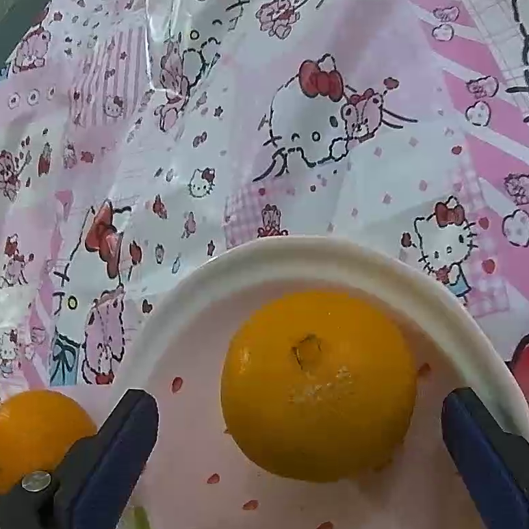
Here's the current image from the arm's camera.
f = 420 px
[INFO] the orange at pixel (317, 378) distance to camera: 11 centimeters
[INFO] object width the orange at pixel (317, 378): 6 centimeters
